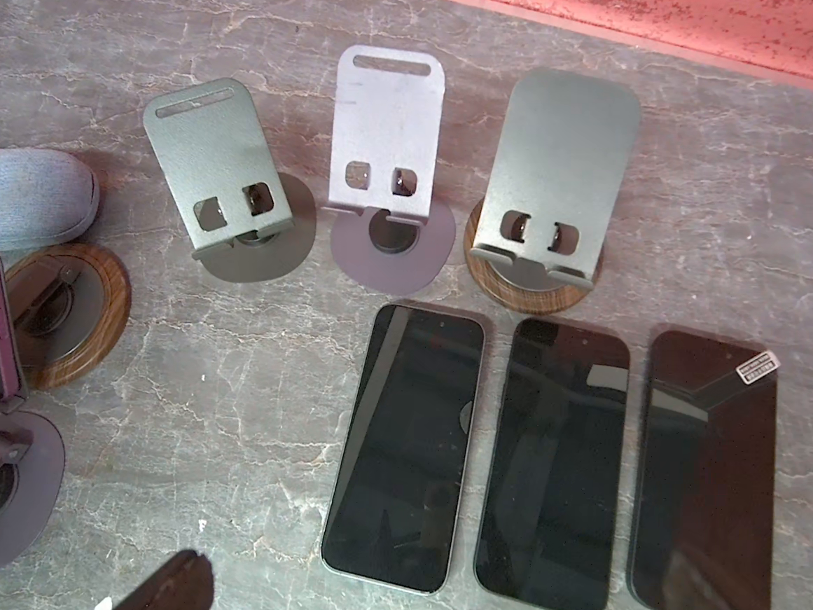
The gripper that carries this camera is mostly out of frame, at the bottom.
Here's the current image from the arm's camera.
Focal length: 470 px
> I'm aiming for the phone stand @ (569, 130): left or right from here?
right
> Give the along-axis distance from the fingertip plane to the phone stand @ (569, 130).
0.200 metres
